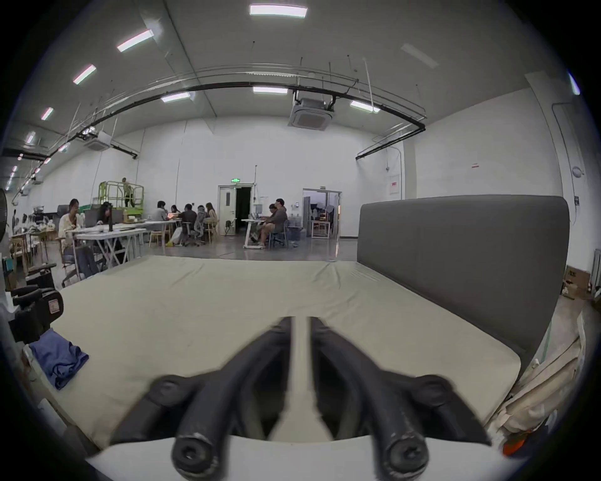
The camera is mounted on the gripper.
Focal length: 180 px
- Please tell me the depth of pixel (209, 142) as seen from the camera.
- 20.1 feet
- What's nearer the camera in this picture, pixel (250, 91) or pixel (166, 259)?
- Pixel (166, 259)
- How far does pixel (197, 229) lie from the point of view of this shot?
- 14.2 feet
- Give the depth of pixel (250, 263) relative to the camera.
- 4.3 feet
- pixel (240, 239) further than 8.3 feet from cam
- Yes
